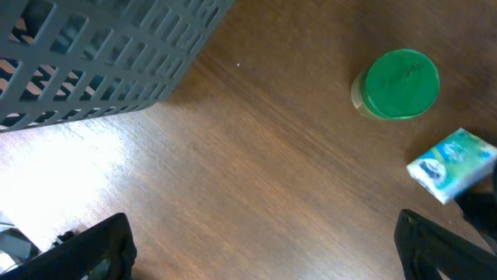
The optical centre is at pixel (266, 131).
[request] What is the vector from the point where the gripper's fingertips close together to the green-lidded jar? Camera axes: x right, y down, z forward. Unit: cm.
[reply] (12.8, -7.9, 15.6)
